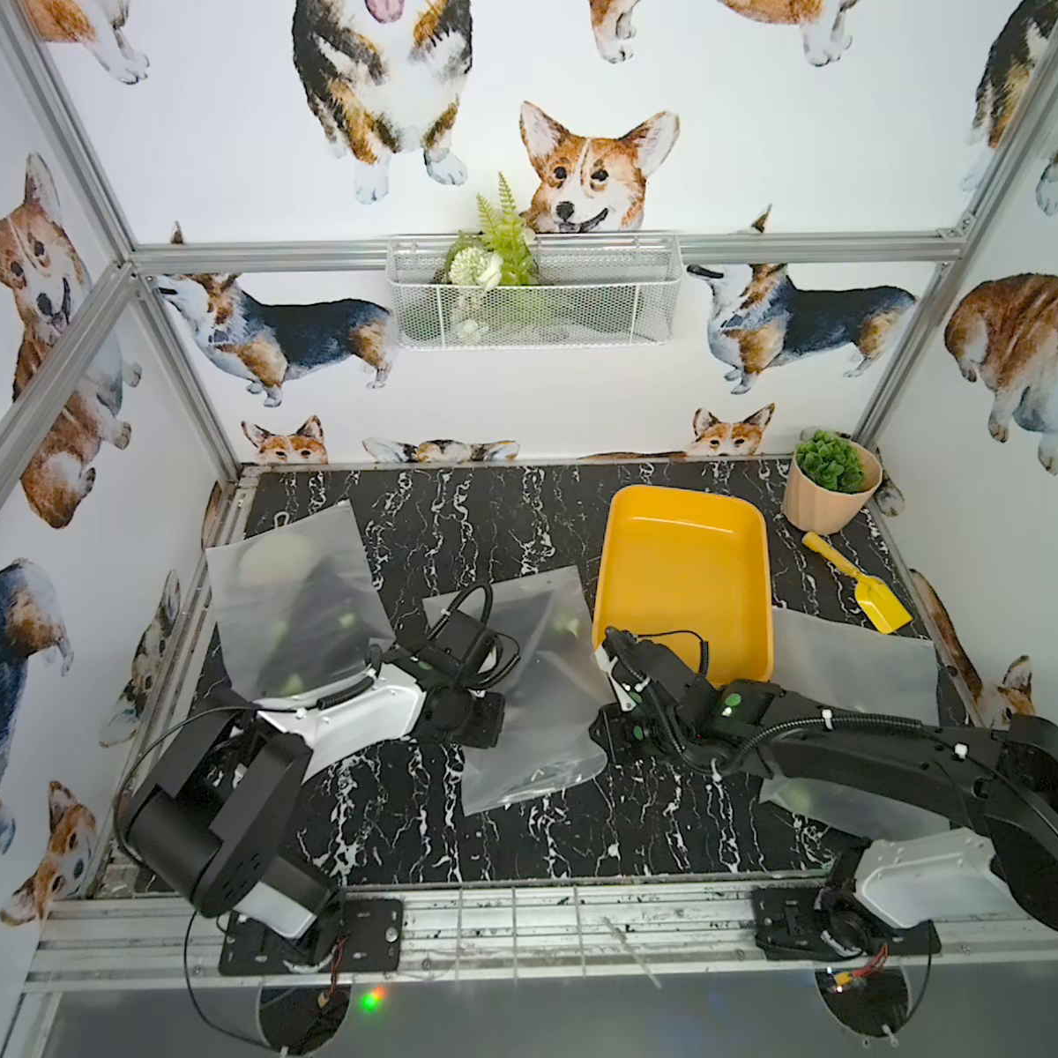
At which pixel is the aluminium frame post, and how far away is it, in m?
(120, 292), 0.920 m
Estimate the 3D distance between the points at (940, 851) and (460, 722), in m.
0.478
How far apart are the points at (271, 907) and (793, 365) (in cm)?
107.1
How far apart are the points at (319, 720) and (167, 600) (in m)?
0.670
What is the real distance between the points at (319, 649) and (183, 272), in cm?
59.0
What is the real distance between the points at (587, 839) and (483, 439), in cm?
71.3
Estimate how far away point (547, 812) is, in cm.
84.3
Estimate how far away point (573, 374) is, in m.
1.131
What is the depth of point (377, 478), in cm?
123.4
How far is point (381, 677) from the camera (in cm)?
62.3
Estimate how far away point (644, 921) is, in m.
0.771
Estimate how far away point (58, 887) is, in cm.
78.9
